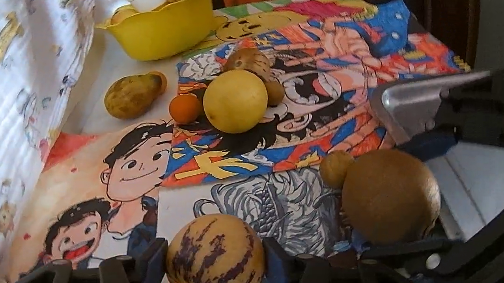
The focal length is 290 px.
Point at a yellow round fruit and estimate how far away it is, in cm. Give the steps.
Pixel: (234, 100)
Opposite edges: (203, 101), (267, 101)
Apparent size = 267 - 203 = 64 px
True size ≈ 5.7 cm
Distance from the camera = focal length * true size / apparent size = 290 * 5.7 / 64 = 25.8 cm
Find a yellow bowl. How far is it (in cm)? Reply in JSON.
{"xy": [157, 34], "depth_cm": 40.7}
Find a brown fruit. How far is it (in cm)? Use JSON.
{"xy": [390, 198], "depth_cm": 13.3}
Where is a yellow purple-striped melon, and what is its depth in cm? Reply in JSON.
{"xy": [215, 260], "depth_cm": 12.2}
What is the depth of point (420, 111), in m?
0.22
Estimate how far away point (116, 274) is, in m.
0.09
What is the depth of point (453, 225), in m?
0.13
